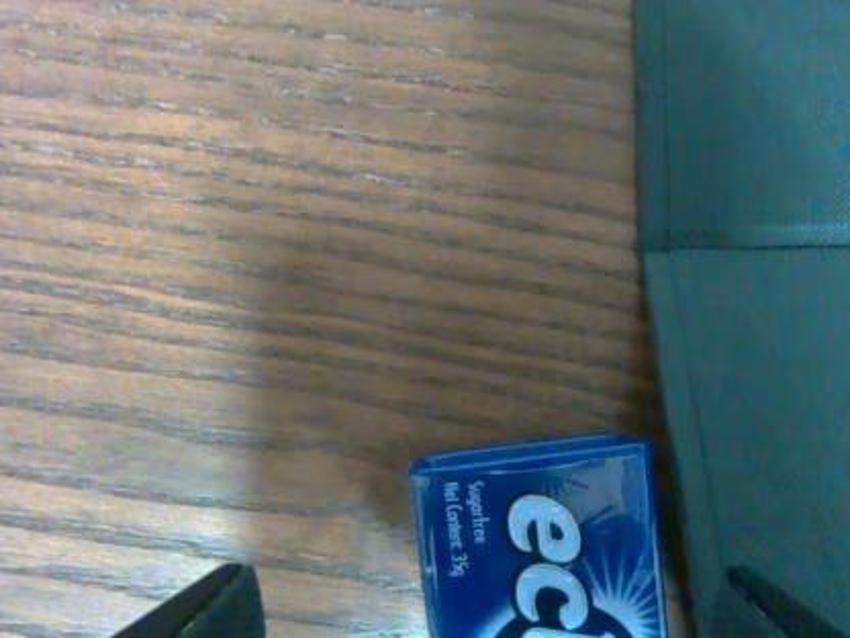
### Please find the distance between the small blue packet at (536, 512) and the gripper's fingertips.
0.7 inches

